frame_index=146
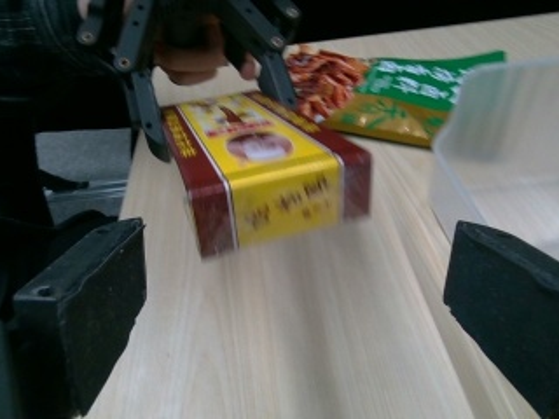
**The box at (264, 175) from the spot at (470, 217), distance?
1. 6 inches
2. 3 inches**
1. 6 inches

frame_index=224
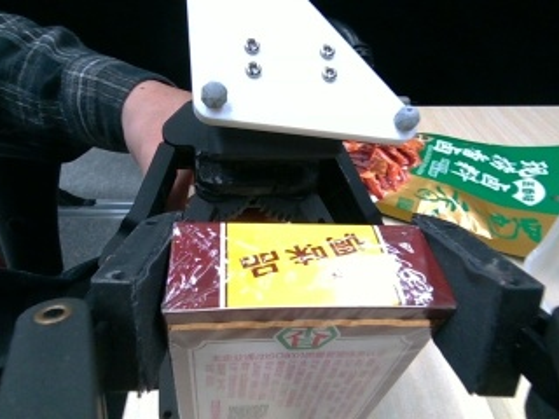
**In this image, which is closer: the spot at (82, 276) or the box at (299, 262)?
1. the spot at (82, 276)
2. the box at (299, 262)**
2. the box at (299, 262)

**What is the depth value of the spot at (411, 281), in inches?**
3 inches

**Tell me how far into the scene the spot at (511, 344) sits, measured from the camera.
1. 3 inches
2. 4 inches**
1. 3 inches

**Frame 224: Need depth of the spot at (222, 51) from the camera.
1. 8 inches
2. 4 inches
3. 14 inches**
2. 4 inches

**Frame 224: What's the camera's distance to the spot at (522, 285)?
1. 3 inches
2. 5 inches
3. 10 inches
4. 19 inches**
1. 3 inches

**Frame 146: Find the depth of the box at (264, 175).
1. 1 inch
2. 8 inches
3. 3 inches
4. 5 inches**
4. 5 inches

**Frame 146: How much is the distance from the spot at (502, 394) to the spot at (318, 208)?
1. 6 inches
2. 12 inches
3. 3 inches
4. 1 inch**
1. 6 inches

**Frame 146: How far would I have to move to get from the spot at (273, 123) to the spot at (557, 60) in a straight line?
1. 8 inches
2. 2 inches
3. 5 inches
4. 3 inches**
1. 8 inches

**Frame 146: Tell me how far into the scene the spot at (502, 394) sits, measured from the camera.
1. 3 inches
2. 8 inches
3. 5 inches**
2. 8 inches

